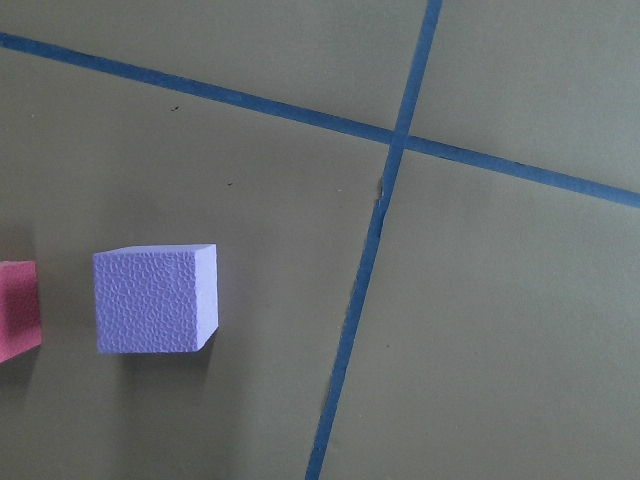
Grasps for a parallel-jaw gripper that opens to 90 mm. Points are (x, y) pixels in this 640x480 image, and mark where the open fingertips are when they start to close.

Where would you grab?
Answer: [[115, 243], [212, 343]]

